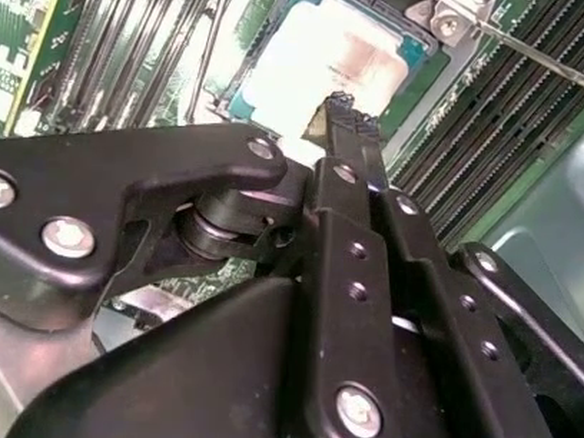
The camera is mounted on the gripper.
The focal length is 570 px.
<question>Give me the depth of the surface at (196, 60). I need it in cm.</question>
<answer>18.3 centimetres</answer>
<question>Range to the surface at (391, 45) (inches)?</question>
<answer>6.8 inches</answer>
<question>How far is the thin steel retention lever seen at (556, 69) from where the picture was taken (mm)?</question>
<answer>179 millimetres</answer>
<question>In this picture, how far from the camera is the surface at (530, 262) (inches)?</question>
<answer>7.9 inches</answer>
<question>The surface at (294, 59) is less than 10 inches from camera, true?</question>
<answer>yes</answer>
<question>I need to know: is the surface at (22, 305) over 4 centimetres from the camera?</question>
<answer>yes</answer>
